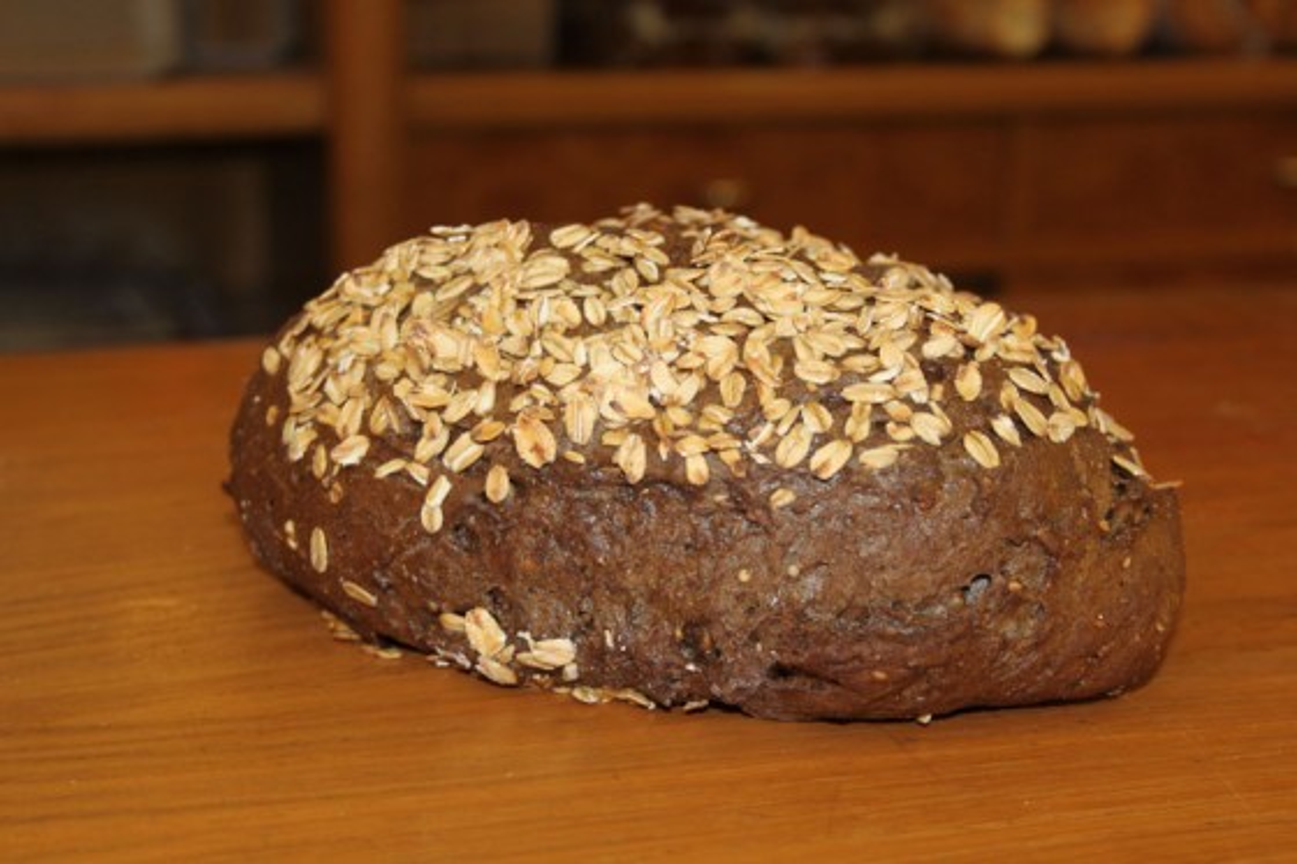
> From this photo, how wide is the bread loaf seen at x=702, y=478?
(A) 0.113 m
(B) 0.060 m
(A)
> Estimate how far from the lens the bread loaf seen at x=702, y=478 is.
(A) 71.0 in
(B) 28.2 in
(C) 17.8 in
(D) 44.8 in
(B)
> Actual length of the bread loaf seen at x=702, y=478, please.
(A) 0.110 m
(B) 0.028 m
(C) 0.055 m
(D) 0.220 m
(D)
